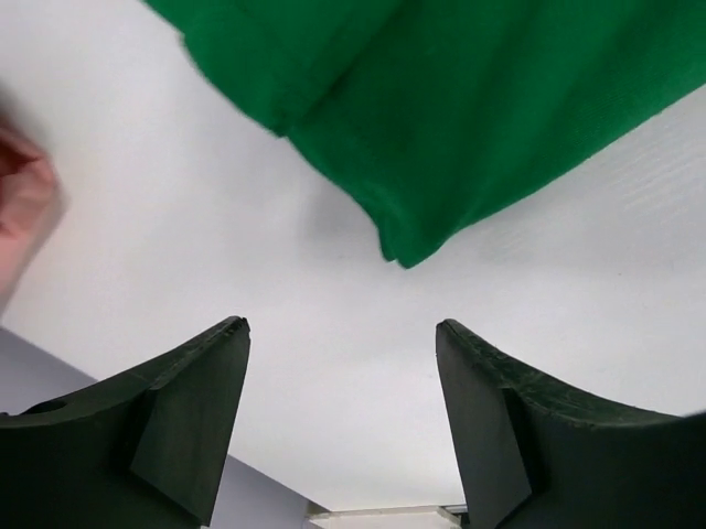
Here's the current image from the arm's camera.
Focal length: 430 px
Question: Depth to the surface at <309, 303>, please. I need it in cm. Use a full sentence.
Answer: The depth of the surface at <309, 303> is 21.7cm.

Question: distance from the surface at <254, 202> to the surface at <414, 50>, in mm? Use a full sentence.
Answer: The segment joining the surface at <254, 202> and the surface at <414, 50> has a length of 90mm.

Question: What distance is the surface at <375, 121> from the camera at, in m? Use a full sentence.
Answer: Relative to the camera, the surface at <375, 121> sits at a depth of 0.130m.

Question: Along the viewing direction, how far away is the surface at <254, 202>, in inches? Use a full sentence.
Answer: The surface at <254, 202> lies at roughly 7.0in from the camera.

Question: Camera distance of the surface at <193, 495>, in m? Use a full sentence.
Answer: From the viewpoint of this photo, the surface at <193, 495> is 0.098m away.

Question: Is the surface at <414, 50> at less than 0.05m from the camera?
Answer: no

